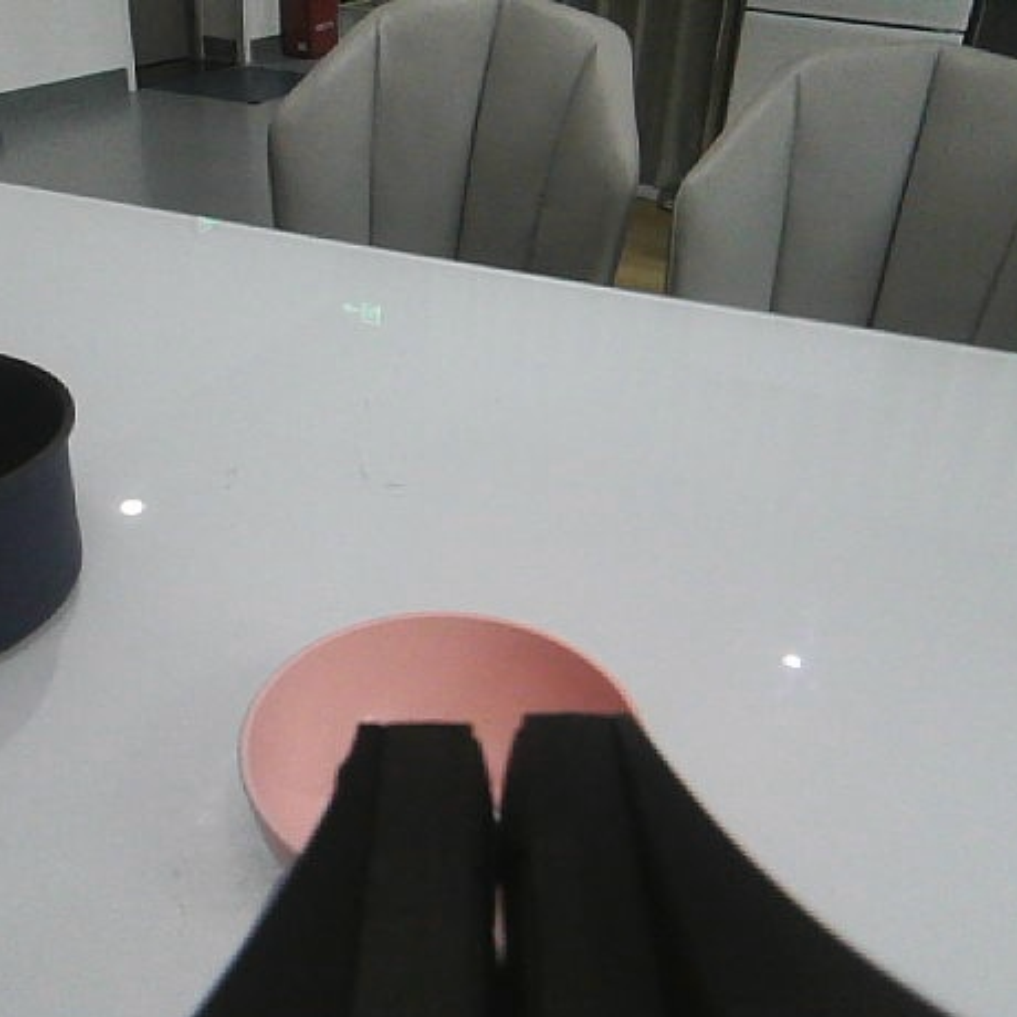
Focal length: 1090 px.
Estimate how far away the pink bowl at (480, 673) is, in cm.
40.3
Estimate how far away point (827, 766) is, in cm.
44.7
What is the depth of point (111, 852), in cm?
38.7
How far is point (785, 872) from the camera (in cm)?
39.7
